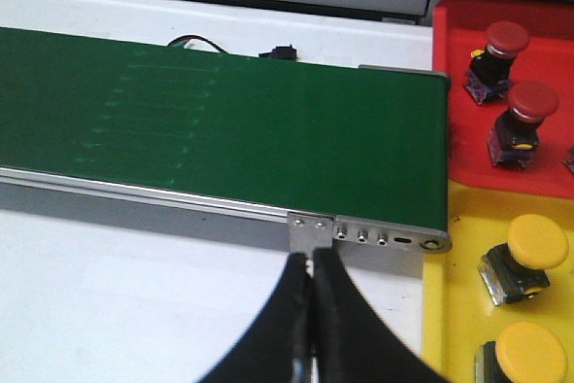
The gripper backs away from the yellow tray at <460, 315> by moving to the left.
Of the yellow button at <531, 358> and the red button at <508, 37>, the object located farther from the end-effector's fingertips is the red button.
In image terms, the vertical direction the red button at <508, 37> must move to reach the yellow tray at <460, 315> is down.
